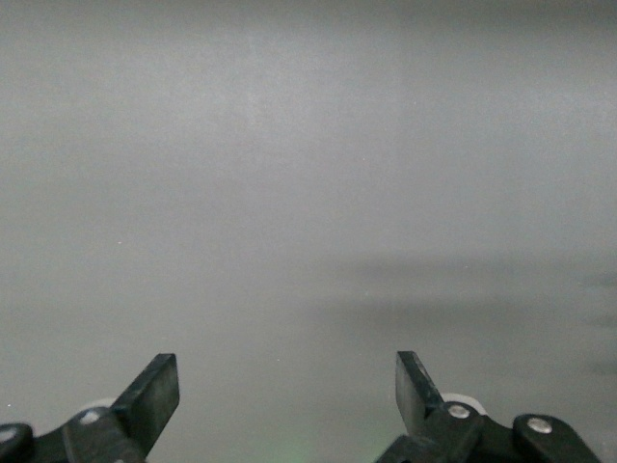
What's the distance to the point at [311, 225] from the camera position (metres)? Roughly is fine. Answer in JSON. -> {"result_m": 0.57}
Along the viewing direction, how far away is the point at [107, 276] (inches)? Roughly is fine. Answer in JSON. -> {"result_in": 24}
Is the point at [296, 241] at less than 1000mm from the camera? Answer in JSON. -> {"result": true}
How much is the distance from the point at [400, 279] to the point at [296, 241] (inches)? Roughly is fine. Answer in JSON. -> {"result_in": 7}
